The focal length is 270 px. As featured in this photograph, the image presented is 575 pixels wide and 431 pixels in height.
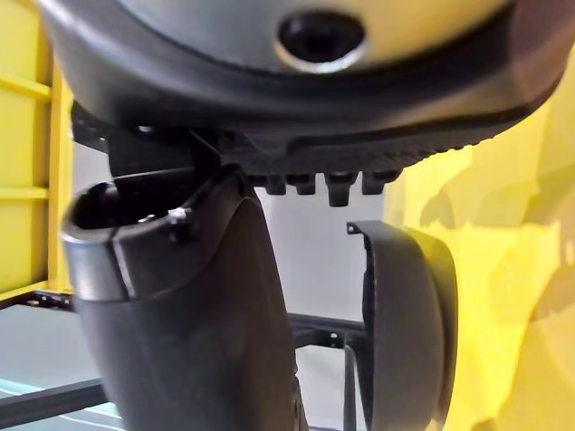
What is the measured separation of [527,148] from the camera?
0.339ft

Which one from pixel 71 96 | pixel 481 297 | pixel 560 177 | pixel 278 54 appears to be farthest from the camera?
pixel 71 96

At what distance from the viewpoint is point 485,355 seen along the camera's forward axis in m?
0.112

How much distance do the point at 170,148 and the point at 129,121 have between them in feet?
0.035

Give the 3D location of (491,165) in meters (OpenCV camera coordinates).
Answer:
(0.095, -0.023, 0.127)

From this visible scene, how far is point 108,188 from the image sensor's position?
6.4 cm

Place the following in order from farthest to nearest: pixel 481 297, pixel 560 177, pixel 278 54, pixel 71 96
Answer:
pixel 71 96
pixel 481 297
pixel 560 177
pixel 278 54

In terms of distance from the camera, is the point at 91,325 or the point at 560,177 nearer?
the point at 91,325

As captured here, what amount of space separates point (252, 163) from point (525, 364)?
0.113m

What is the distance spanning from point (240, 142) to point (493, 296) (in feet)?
0.391

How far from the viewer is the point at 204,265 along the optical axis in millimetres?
55

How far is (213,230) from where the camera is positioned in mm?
57

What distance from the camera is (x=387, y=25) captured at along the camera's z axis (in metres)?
0.041

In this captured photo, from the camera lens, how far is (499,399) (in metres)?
0.100

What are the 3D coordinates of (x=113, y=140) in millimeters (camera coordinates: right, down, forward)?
(-40, -17, 64)

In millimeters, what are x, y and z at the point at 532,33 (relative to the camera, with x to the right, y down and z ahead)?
(40, -29, 43)

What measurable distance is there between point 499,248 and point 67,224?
0.144 m

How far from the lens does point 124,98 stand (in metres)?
0.055

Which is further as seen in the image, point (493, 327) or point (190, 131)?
point (493, 327)

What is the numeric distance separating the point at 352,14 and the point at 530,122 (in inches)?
4.14

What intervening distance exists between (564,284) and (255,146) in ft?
0.324

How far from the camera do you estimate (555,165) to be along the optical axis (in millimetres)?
88

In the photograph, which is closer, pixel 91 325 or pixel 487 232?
pixel 91 325
